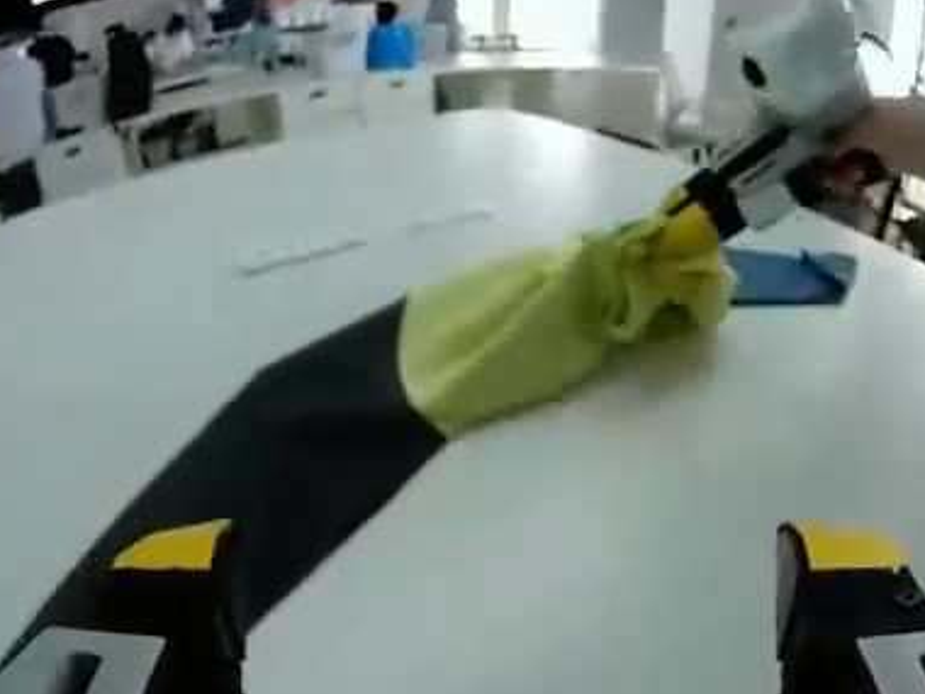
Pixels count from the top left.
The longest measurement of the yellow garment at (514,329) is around 22.7 centimetres.
